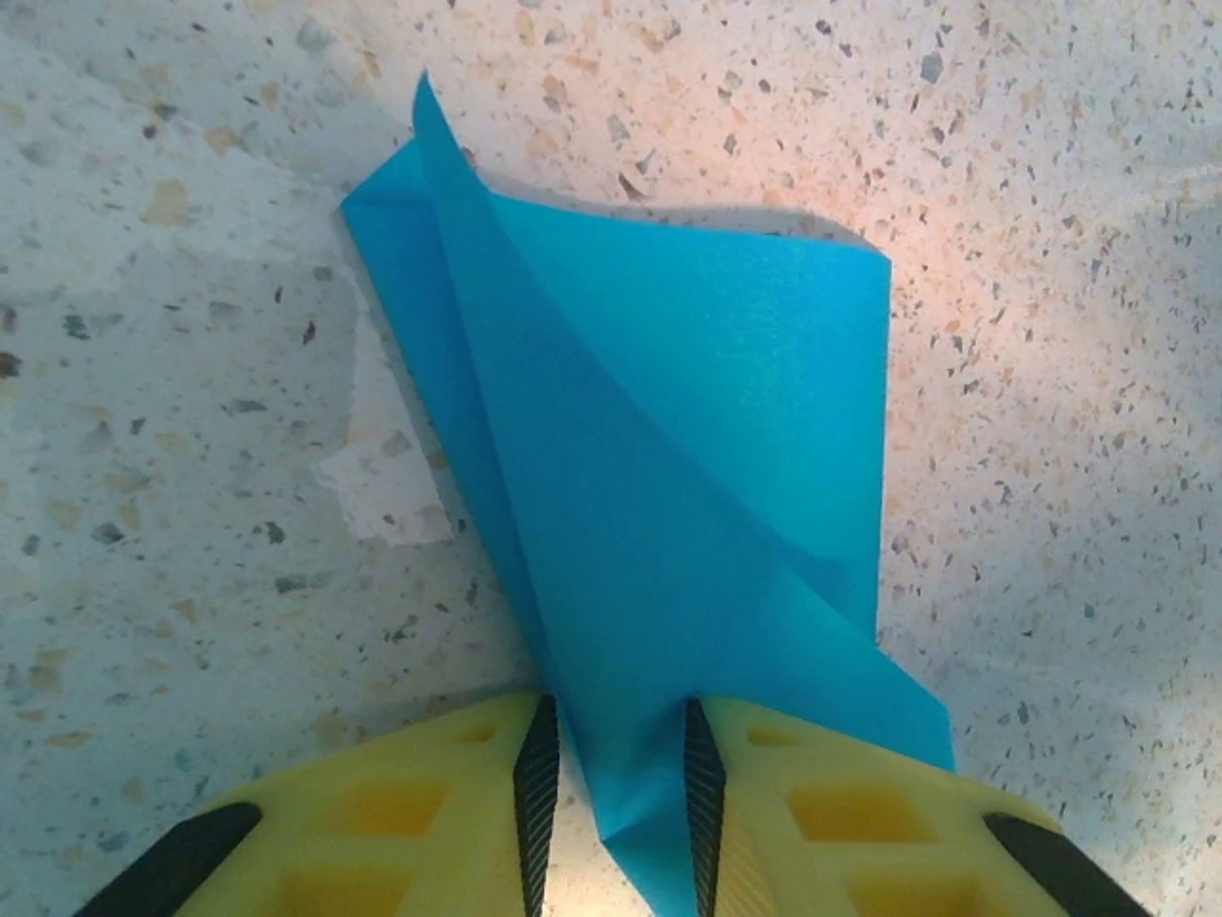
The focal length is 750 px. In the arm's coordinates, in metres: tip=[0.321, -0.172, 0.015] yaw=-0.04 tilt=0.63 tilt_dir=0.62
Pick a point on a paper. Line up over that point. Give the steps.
Paper: at (669, 440)
Spot straight below the gripper: (618, 728)
Gap right in the image ≈ 0.009 m
Gap up in the image ≈ 0.035 m
Image right, in the arm's axes = (cos(yaw), sin(yaw)) = (cos(-0.04), sin(-0.04)) = (0.999, -0.040)
Image up, in the arm's axes = (-sin(yaw), cos(yaw)) = (0.040, 0.999)
Move = gap right · image right + gap up · image up = 0.009 · (0.999, -0.040) + 0.035 · (0.040, 0.999) = (0.010, 0.035) m
Target = tip + move = (0.321, -0.172) + (0.010, 0.035) = (0.331, -0.137) m
Distance to move = √(0.010² + 0.035²) = 0.036 m
Lined up to begin with (within 0.02 m)? 0.036 ≥ 0.02, so no
